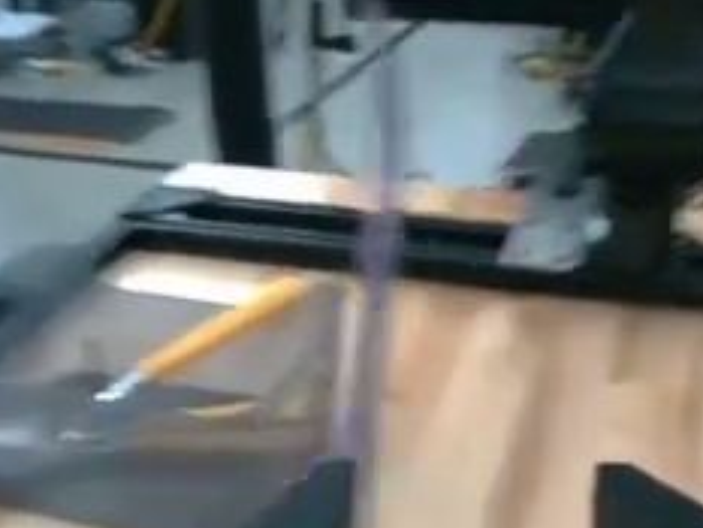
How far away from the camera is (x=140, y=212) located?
75.1cm

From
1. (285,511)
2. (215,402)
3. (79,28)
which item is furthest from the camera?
(79,28)

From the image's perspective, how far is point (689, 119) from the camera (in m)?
0.57

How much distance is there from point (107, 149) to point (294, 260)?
2.96 m

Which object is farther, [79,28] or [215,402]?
[79,28]

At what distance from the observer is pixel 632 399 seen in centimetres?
53.9

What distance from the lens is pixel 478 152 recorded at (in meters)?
3.31

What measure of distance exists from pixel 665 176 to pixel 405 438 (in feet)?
0.81

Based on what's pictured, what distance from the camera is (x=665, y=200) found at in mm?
624

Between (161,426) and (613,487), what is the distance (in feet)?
1.12

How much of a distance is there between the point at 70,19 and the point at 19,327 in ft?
14.47

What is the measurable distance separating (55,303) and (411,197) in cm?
32.6

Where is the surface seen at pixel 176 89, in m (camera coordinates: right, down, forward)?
(-0.729, -0.729, 4.195)

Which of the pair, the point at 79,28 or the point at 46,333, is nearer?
the point at 46,333

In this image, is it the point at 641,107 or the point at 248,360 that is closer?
the point at 248,360

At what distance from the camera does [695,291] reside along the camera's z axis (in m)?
0.62

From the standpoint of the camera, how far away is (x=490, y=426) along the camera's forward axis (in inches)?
20.48

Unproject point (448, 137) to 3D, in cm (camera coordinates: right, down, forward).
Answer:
(34.3, -44.1, 346.9)

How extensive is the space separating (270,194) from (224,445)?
408 millimetres

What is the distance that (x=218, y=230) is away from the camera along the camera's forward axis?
720mm

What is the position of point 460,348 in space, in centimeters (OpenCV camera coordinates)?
(6.7, 5.2, 59.7)

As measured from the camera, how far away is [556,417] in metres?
0.53

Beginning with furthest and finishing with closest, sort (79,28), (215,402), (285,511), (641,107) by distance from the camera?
(79,28) > (641,107) > (215,402) > (285,511)
